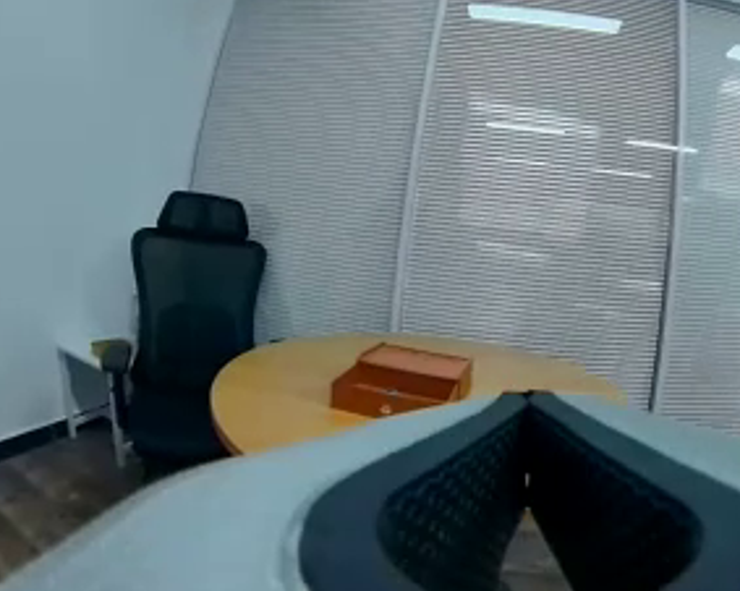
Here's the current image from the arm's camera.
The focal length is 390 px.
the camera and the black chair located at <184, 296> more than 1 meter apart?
yes
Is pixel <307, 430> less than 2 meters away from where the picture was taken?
yes
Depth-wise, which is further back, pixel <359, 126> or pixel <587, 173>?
pixel <359, 126>
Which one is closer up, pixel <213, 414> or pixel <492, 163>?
pixel <213, 414>
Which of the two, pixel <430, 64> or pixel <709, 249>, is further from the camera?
pixel <430, 64>
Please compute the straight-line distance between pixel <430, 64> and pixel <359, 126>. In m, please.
approx. 0.41 meters
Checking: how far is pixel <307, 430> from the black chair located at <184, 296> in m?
approx. 1.12 meters
